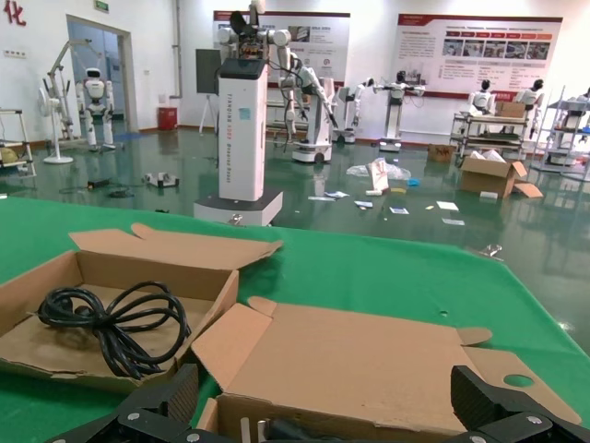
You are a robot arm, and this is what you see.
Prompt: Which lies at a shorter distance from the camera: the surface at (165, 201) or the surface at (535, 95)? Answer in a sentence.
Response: In the comparison between the surface at (165, 201) and the surface at (535, 95), the closer to the camera is the surface at (165, 201).

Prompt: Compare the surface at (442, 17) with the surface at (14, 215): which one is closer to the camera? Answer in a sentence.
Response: Of the surface at (14, 215) and the surface at (442, 17), the one nearer the lens is the surface at (14, 215).

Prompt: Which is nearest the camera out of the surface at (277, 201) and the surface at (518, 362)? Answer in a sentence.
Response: Weighing the surface at (277, 201) against the surface at (518, 362) for camera distance, the nearer is the surface at (518, 362).

